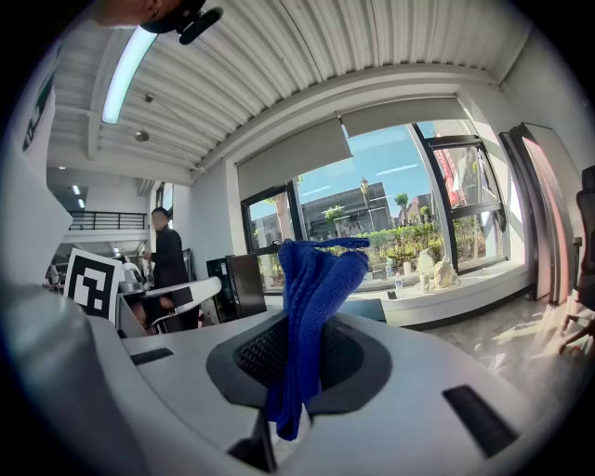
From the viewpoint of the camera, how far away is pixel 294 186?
1.77 metres

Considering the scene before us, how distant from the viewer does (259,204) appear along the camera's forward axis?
2065 millimetres

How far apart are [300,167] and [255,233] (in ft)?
3.90

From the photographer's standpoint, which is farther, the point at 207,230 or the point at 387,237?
the point at 207,230

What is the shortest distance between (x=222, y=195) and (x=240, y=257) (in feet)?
4.02

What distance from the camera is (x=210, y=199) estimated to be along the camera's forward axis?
209.2 centimetres

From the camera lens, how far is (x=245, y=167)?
6.596ft

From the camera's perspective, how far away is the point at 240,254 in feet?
6.56

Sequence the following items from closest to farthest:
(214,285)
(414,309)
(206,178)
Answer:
(214,285), (414,309), (206,178)

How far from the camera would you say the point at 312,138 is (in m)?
1.55

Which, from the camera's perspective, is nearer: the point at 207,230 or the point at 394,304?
the point at 394,304

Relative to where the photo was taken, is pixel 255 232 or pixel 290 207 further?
pixel 255 232

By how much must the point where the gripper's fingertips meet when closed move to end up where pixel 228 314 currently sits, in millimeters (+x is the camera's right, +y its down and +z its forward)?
(-771, 723, 1174)

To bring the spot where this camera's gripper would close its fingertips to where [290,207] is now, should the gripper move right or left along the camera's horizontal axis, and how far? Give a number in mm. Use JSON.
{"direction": "left", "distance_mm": 149}

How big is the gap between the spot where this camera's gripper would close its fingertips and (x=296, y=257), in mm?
40

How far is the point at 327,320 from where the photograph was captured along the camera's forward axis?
8.8cm

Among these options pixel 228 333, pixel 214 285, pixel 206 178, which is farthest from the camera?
pixel 206 178

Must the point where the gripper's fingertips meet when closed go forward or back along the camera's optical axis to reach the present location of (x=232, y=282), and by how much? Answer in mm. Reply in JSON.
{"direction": "forward", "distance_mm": 1109}

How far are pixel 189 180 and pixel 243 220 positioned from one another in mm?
1628

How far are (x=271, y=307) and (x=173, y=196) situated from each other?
11.079ft

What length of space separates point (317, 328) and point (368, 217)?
1.69 metres

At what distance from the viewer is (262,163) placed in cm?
187.3

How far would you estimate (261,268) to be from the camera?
7.265 ft

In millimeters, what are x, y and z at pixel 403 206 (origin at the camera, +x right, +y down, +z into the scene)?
(1151, -389, 1395)

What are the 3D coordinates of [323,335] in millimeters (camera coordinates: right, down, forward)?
(14, 64, 84)

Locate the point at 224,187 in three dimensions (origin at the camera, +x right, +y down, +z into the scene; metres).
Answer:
(-1.196, -0.820, 1.929)

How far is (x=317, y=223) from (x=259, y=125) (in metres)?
1.55
